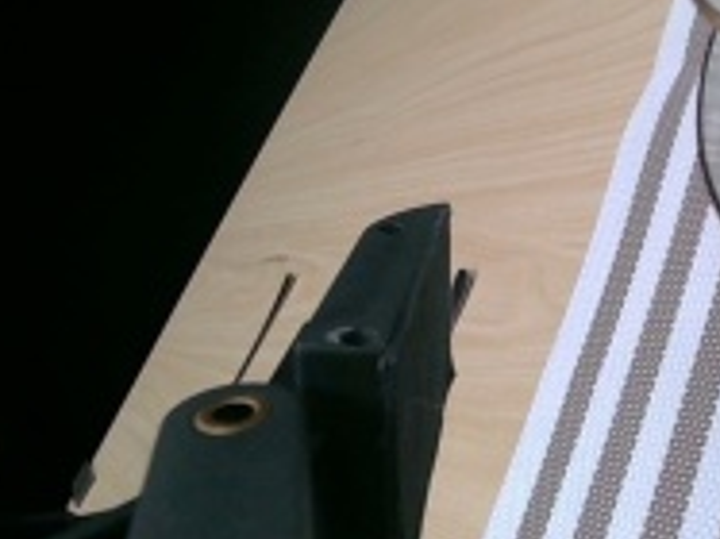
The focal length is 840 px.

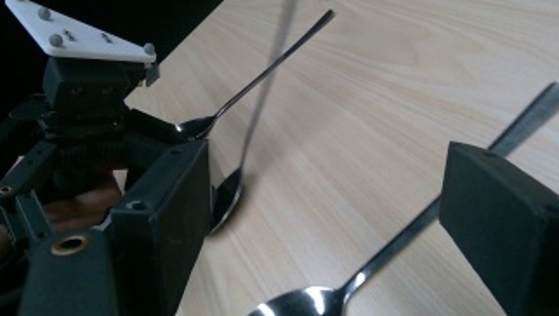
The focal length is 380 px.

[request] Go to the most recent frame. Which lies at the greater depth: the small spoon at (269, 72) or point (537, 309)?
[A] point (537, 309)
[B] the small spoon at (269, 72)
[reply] B
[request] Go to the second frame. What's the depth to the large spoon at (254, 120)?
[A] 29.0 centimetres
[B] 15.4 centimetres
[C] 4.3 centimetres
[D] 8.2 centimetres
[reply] A
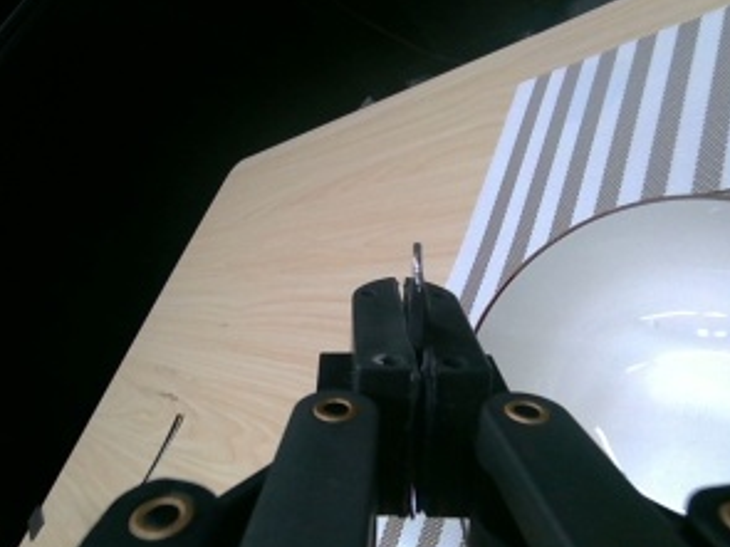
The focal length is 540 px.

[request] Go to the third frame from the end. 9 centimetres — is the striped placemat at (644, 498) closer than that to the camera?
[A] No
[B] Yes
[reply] A
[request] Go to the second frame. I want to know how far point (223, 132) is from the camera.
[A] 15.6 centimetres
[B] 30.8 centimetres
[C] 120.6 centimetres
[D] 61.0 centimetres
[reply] B
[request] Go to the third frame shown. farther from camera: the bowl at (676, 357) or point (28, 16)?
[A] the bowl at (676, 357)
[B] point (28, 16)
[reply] B
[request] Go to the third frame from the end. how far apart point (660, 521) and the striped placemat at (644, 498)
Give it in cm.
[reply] 0.8 centimetres
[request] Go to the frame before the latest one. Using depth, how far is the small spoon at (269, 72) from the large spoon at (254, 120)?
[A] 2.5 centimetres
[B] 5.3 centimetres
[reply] B
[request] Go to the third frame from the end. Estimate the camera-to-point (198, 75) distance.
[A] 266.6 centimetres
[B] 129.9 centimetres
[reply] B
